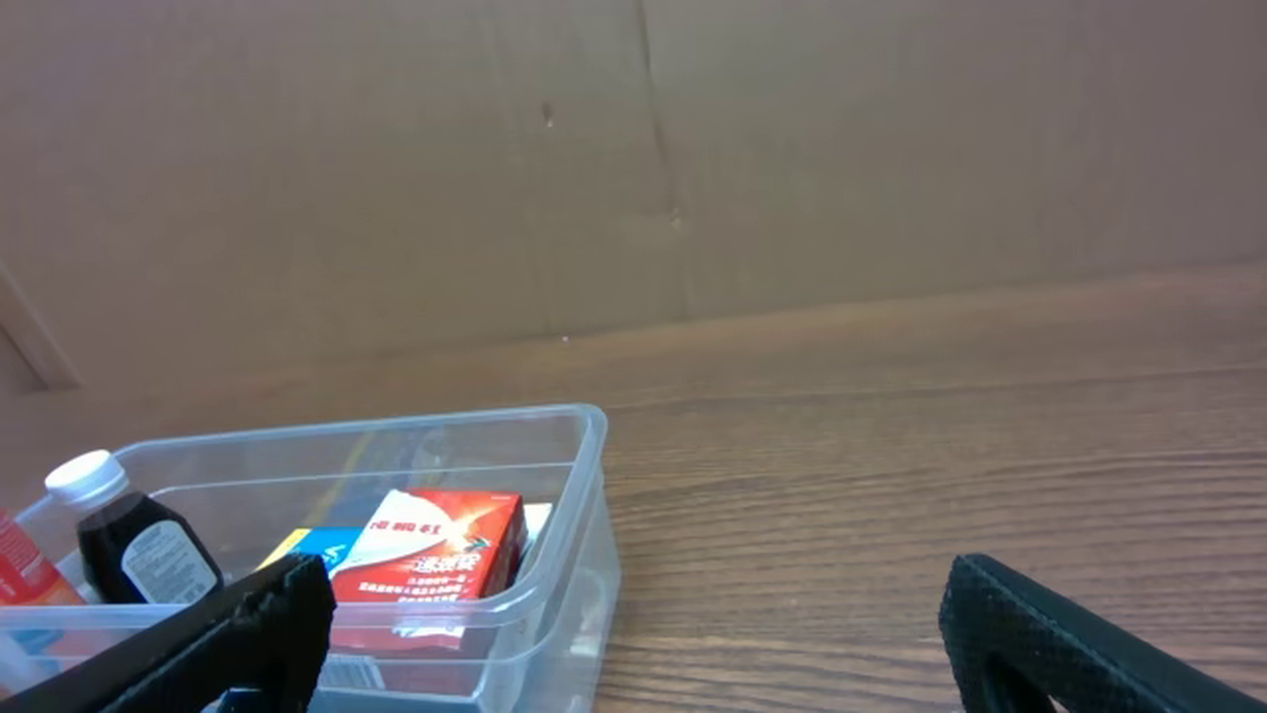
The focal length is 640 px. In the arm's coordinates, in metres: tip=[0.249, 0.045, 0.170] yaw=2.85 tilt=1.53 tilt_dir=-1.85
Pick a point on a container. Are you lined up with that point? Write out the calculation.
Container: pixel (258, 484)
Going straight down, the gripper lands: below the picture
Error right in the picture ~ -0.256 m
Error up in the picture ~ 0.237 m
Picture right, in the arm's axes = (cos(yaw), sin(yaw)) = (cos(2.85), sin(2.85)) = (-0.958, 0.287)
Picture up, in the arm's axes = (-sin(yaw), cos(yaw)) = (-0.287, -0.958)
Move = error right * picture right + error up * picture up = -0.256 * (-0.958, 0.287) + 0.237 * (-0.287, -0.958) = (0.177, -0.301) m
Target = tip + move = (0.249, 0.045) + (0.177, -0.301) = (0.426, -0.256) m
Distance to move = sqrt(0.177**2 + (-0.301)**2) = 0.349 m
Lined up (within 0.02 m)? 0.349 >= 0.02, so no
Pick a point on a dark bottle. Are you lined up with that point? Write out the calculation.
Dark bottle: pixel (147, 557)
Going straight down, the gripper lands: below the picture
Error right in the picture ~ -0.297 m
Error up in the picture ~ 0.189 m
Picture right, in the arm's axes = (cos(yaw), sin(yaw)) = (cos(2.85), sin(2.85)) = (-0.958, 0.287)
Picture up, in the arm's axes = (-sin(yaw), cos(yaw)) = (-0.287, -0.958)
Move = error right * picture right + error up * picture up = -0.297 * (-0.958, 0.287) + 0.189 * (-0.287, -0.958) = (0.230, -0.266) m
Target = tip + move = (0.249, 0.045) + (0.230, -0.266) = (0.479, -0.221) m
Distance to move = sqrt(0.230**2 + (-0.266)**2) = 0.352 m
Lined up (within 0.02 m)? 0.352 >= 0.02, so no
